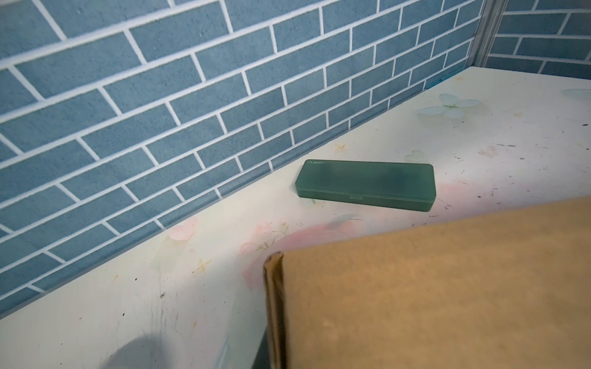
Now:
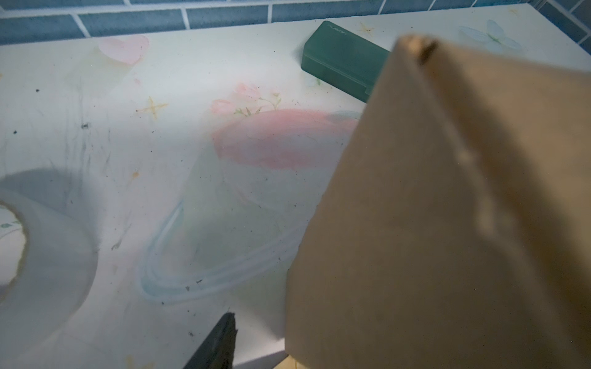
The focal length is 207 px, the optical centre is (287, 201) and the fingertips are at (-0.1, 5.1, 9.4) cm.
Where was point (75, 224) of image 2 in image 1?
out of view
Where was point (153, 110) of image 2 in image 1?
[203, 268]
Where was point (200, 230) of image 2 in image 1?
[244, 361]
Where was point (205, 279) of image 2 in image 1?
out of view
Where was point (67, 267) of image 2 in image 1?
out of view
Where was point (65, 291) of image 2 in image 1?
out of view
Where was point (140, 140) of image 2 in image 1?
[196, 294]
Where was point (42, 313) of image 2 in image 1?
out of view
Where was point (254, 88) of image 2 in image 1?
[267, 224]
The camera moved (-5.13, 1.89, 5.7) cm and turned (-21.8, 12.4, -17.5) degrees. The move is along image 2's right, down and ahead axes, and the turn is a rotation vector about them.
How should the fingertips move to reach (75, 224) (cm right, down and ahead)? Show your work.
Same point in image 1: out of view, so can't triangulate
Depth by eye ~ 15.9 cm
Right of the camera ~ -16.3 cm
Down from the camera ~ 1.6 cm
From the fingertips = (right, down, depth) - fingertips = (-16.3, 1.6, 15.9) - (-0.1, 5.1, 9.4) = (-16.2, -3.5, 6.5) cm
Between the fingers? no
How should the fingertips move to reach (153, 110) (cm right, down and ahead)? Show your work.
Same point in image 1: (203, 268)
Lens distortion: small, but non-square pixels can throw off triangulation
Depth by eye ~ 21.9 cm
Right of the camera ~ -14.1 cm
Down from the camera ~ -9.0 cm
From the fingertips = (right, down, depth) - fingertips = (-14.1, -9.0, 21.9) - (-0.1, 5.1, 9.4) = (-14.0, -14.1, 12.5) cm
Between the fingers? no
